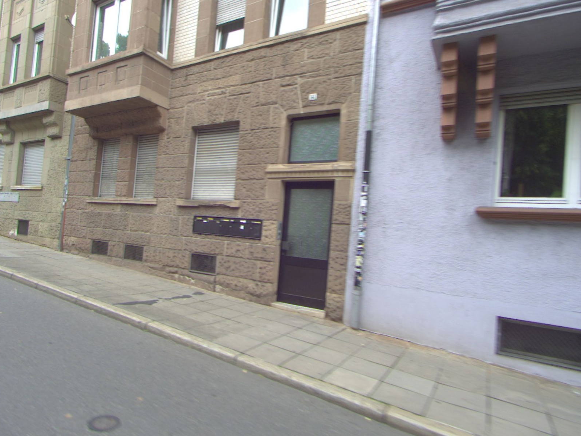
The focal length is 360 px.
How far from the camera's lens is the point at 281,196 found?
693 centimetres

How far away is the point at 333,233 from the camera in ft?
20.8

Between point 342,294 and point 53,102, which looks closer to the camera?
point 342,294

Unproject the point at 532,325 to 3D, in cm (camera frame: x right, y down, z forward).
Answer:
(345, 148, 530)

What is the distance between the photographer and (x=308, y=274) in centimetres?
674

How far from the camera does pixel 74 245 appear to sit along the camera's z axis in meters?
10.1

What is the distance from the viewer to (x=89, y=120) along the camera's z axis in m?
9.65

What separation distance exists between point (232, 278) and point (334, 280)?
2224 millimetres

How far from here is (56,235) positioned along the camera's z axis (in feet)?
34.6

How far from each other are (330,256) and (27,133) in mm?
11658

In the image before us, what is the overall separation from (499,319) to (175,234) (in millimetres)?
6379

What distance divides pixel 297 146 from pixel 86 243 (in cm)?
664

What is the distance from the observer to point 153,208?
8.57 metres

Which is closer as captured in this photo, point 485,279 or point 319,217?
point 485,279

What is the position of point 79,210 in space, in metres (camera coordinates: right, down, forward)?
(-6.11, -0.20, 10.03)

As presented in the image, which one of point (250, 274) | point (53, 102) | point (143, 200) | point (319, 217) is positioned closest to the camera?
point (319, 217)

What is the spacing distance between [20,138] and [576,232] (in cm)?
1526

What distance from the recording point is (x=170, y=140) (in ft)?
27.7

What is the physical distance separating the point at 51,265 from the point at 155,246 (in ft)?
7.69

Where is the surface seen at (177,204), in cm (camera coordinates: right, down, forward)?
(-262, -31, 815)

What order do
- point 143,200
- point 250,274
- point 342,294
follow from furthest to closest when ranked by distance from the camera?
1. point 143,200
2. point 250,274
3. point 342,294

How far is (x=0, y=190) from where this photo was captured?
12.5 metres

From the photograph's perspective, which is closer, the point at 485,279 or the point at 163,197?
the point at 485,279
